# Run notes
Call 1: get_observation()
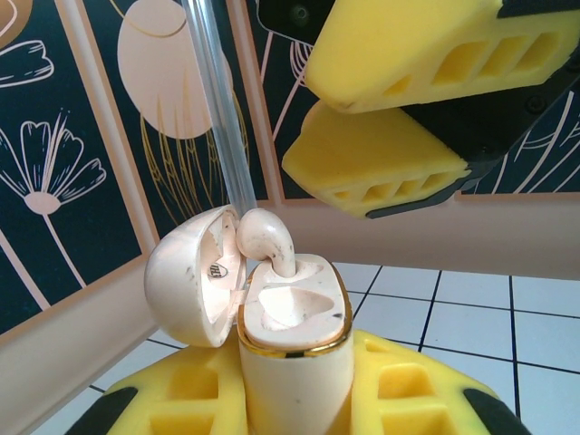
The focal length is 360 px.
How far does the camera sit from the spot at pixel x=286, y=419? 66 millimeters
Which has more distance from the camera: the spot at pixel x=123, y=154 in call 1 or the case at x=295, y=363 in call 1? the spot at pixel x=123, y=154 in call 1
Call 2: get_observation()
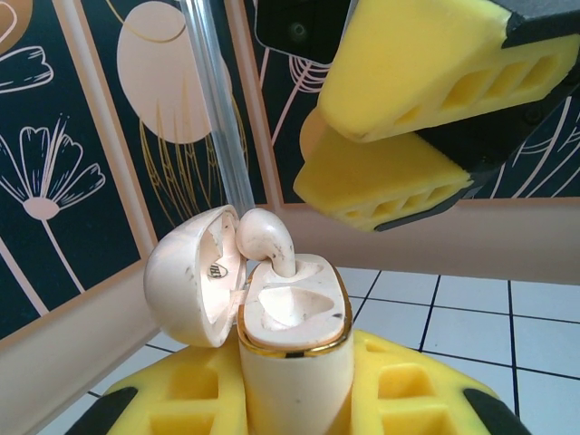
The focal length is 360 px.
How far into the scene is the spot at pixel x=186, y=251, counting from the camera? 76 millimeters
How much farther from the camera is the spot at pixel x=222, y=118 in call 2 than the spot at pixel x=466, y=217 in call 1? 140 millimeters
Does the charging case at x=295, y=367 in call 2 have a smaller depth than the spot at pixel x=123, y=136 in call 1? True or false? true
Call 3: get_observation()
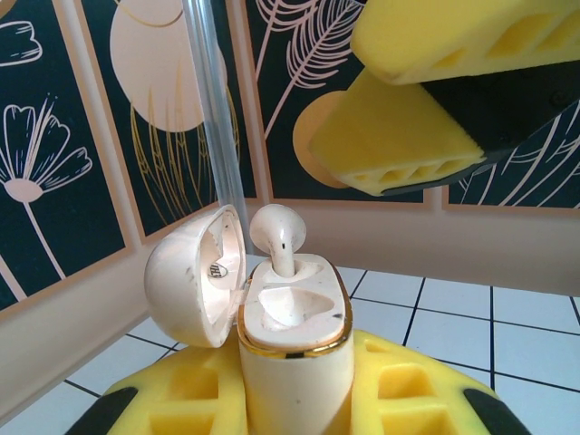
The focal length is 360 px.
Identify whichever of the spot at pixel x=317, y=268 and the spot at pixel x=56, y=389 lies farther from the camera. the spot at pixel x=56, y=389
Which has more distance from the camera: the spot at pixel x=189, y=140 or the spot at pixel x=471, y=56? the spot at pixel x=189, y=140
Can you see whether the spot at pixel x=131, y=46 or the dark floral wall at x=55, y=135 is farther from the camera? the spot at pixel x=131, y=46
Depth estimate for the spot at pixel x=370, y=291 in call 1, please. 580 millimeters
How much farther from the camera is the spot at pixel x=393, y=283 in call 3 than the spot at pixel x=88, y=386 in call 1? 113 millimeters
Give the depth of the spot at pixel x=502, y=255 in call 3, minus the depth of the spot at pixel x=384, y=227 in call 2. 468 millimeters
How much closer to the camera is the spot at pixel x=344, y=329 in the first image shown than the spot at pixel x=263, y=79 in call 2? 636 millimeters
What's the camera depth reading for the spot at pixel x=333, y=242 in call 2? 759 millimeters
